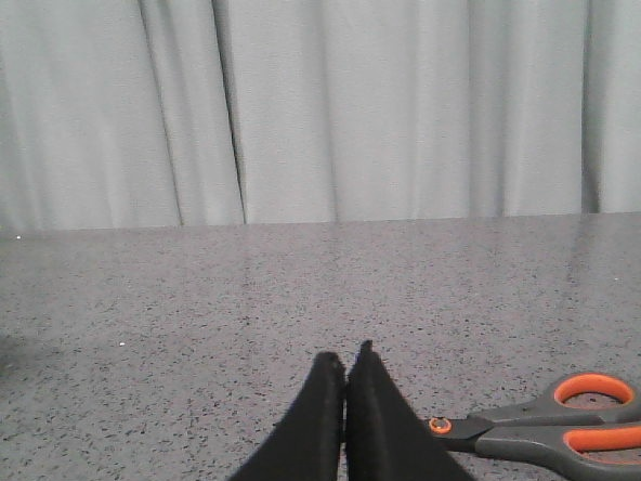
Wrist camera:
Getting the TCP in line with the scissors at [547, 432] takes 94 millimeters right and 100 millimeters down.
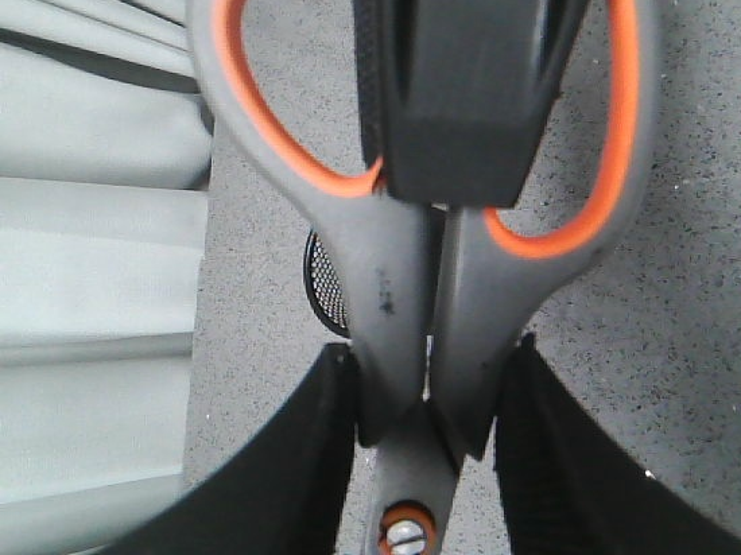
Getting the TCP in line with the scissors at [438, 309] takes 1 millimeter right and 21 millimeters up.
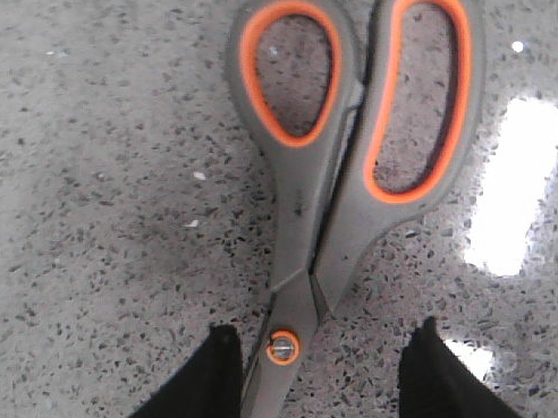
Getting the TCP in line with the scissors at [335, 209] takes 5 millimeters right and 12 millimeters up.
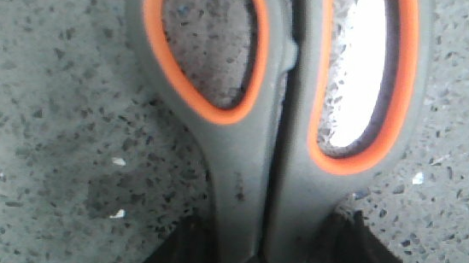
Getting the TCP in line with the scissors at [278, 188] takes 2 millimeters right and 16 millimeters up.
